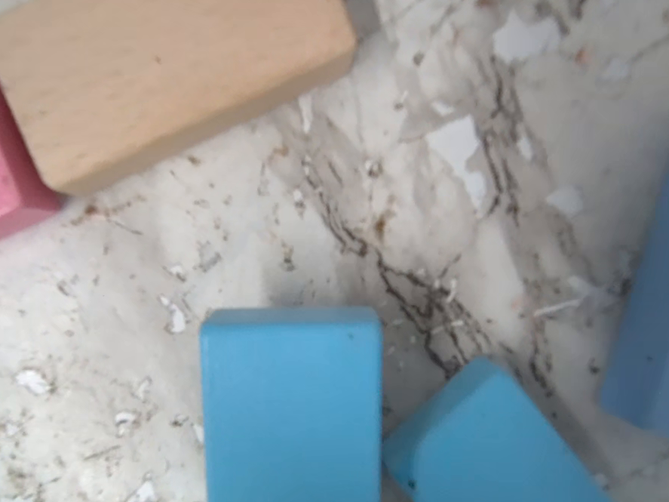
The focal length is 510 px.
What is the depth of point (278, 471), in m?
0.083
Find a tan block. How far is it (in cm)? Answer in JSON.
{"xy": [198, 32], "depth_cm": 8.8}
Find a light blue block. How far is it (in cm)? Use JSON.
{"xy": [289, 362], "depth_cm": 8.1}
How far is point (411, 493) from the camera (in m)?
0.097
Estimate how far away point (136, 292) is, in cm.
10.7
